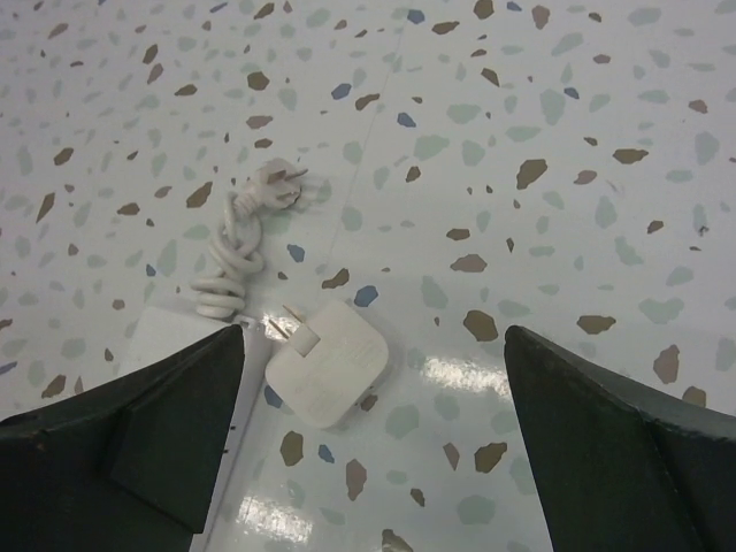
Not the pixel distance, the real one: how far is the surface at (713,317) from the surface at (27,181), in centimeters? Answer in a sentence.
They're about 49.5 centimetres apart.
4 centimetres — is the surface at (150,524) closer than that to the camera?
No
What's the distance to the surface at (710,247) from the camera position, in centimeters? Tell me briefly.
Maybe 24.8 centimetres.
How much is the distance from the surface at (599,87) to the surface at (150,524), in centimeters? Tell me briefly.
Just about 32.6 centimetres.
In terms of depth, which comes first from the camera: the surface at (599,87) or the surface at (27,181)? Answer in a sentence.
The surface at (599,87) is nearer.
Could you estimate how far the surface at (329,271) is from the camera, in centimeters? Answer in a sentence.
Its depth is about 28.9 centimetres.
Tell me how far into the scene the surface at (713,317) sits, measured from the camera. Use centimeters. Answer in a sentence.
The camera is 23.7 centimetres from the surface at (713,317).
